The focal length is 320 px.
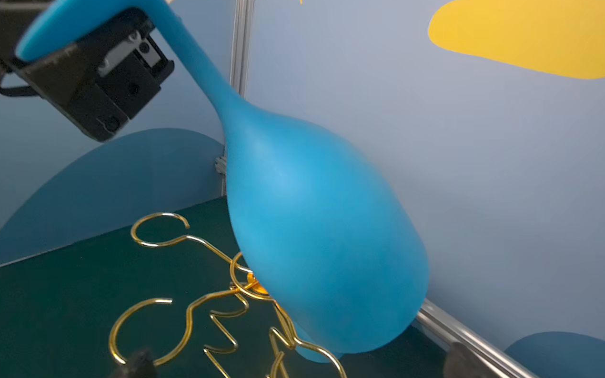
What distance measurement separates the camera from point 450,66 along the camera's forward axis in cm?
52.3

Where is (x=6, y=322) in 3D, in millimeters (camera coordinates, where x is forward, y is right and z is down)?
(516, -482, 202)

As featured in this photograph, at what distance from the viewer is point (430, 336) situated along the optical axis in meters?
0.648

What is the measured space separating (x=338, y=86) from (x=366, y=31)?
4.39 inches

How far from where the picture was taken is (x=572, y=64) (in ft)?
1.404

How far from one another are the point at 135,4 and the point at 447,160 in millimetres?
555

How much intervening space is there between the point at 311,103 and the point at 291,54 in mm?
117

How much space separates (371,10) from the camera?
585 mm

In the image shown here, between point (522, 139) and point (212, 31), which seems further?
point (212, 31)

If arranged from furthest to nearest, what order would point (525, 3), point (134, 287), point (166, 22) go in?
point (134, 287) > point (525, 3) > point (166, 22)

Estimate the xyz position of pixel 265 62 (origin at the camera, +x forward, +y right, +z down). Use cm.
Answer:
(80.2, -9.5, -30.1)

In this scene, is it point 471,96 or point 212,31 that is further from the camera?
point 212,31

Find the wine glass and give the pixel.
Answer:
[317, 223]

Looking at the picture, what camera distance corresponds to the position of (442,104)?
54.4 centimetres

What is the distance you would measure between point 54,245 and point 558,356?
994 mm

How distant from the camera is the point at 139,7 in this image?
98 mm

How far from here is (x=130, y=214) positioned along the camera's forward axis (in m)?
0.810

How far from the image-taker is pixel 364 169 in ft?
0.452
